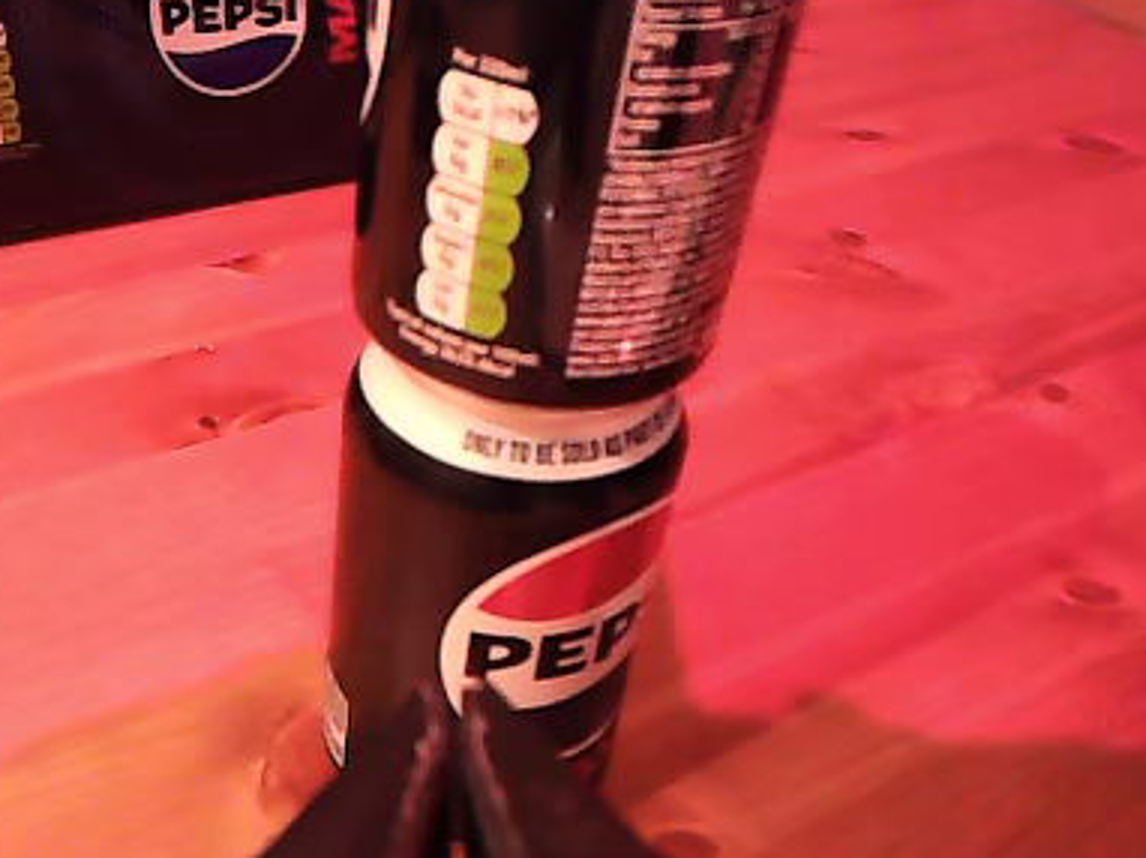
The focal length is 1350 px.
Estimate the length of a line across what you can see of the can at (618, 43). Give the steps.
Actual size ≈ 5.8 cm
Edges: (374, 18), (783, 60)
Size in the image = √((783 − 374)² + (60 − 18)²) = 411 px
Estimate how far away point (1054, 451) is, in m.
0.43
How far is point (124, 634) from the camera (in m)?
0.34
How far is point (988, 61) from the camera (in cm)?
71.4
